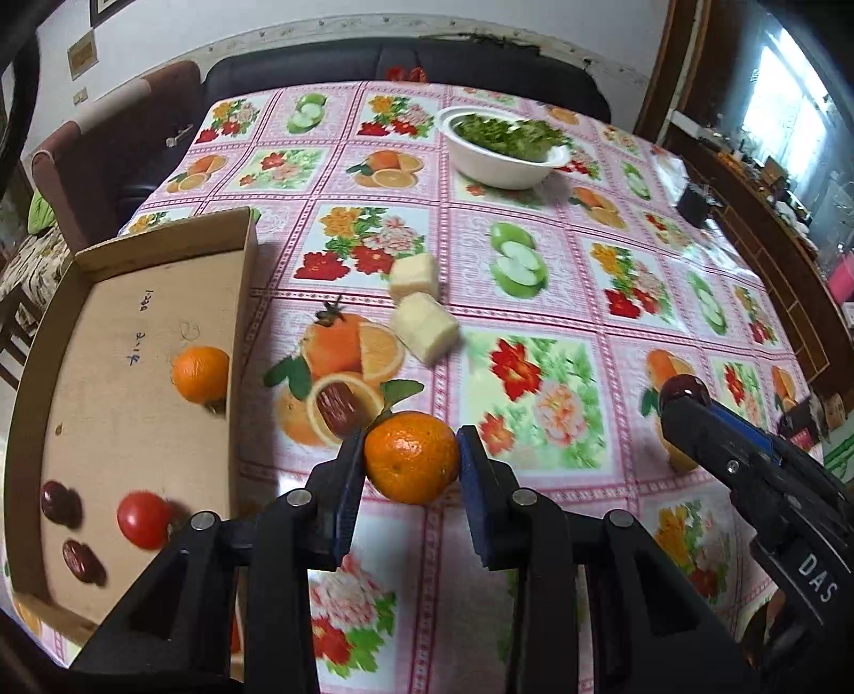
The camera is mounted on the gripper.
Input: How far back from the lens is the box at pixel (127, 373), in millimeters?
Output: 165
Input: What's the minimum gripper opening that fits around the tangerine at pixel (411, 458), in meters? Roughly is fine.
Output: 0.03
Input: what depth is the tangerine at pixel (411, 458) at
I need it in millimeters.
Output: 99
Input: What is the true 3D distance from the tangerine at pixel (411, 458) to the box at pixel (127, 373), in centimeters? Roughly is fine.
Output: 21
